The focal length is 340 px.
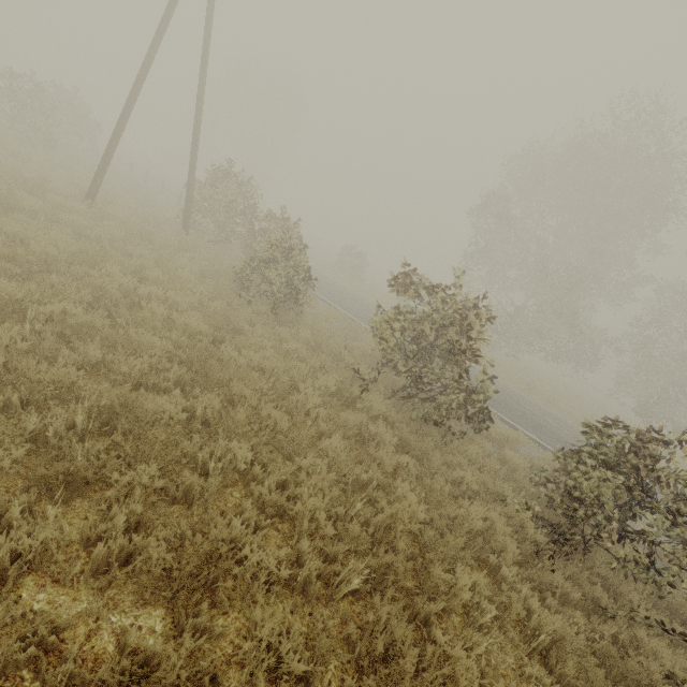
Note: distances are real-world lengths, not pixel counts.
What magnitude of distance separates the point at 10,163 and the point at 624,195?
3128 cm

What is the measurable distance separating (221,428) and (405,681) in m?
3.03

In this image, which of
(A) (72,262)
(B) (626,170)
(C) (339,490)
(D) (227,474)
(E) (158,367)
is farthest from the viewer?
(B) (626,170)

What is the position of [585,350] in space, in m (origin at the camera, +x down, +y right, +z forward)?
(0.50, 17.41, 24.70)

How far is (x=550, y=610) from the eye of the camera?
189 inches

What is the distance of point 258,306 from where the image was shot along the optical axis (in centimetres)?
1011

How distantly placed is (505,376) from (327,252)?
31.3 metres

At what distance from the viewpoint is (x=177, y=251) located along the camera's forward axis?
11688 mm

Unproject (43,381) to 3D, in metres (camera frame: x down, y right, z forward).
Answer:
(0.42, -3.34, 3.82)

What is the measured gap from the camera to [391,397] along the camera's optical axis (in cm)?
887

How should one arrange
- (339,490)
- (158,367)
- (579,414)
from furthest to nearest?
(579,414) → (158,367) → (339,490)

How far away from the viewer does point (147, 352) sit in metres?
5.10

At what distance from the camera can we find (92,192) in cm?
1183

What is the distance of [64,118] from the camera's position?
69.1 feet

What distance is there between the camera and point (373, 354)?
11.5 m

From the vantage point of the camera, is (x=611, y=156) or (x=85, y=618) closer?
(x=85, y=618)

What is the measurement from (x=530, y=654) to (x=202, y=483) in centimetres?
438

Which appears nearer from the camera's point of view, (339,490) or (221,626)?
(221,626)

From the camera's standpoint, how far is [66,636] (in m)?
2.45

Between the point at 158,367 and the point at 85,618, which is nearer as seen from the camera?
the point at 85,618

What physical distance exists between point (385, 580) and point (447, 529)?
1.64 m

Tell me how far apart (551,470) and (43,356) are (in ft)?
36.8
